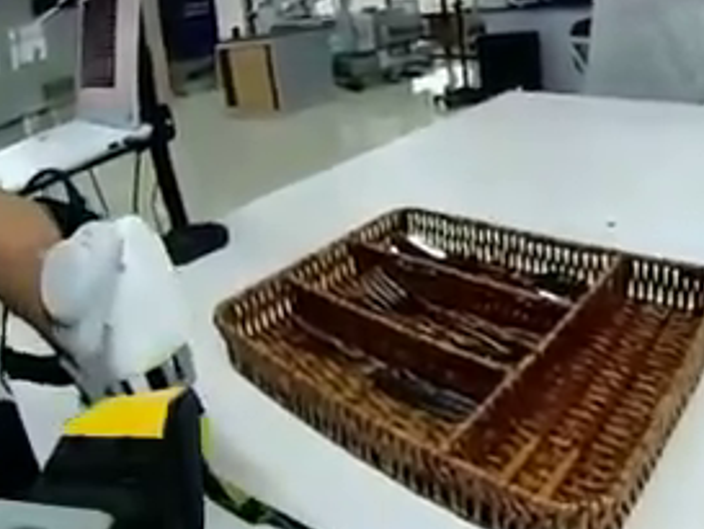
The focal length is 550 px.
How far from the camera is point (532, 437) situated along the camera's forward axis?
0.331 m

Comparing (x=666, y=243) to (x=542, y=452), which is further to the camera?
(x=666, y=243)

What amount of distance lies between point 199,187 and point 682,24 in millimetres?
3361

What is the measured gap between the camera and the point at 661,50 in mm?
984

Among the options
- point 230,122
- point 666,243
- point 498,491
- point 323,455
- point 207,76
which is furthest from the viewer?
point 207,76

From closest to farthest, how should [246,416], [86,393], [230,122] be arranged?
[86,393] < [246,416] < [230,122]

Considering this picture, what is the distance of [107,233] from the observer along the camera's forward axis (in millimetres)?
242

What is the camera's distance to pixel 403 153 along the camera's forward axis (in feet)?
3.142

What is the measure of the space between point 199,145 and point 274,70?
1.068 meters

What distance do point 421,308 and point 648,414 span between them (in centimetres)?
22.6

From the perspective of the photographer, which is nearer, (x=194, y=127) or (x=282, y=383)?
(x=282, y=383)

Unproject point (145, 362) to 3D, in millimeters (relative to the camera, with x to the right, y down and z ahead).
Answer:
(-103, 51, 255)

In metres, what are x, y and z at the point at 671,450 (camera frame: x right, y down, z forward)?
(0.193, 0.129, 0.293)

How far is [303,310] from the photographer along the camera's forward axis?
509mm

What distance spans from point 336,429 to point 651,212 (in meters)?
0.449

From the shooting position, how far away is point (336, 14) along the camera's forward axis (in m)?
5.621

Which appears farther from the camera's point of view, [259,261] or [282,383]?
[259,261]

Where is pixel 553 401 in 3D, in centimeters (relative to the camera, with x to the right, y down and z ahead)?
(13.4, 9.9, 35.6)

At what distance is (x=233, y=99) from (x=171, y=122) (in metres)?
5.120

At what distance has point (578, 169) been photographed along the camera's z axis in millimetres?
740

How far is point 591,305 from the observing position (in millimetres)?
388

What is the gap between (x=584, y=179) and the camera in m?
0.699

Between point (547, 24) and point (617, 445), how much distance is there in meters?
4.563
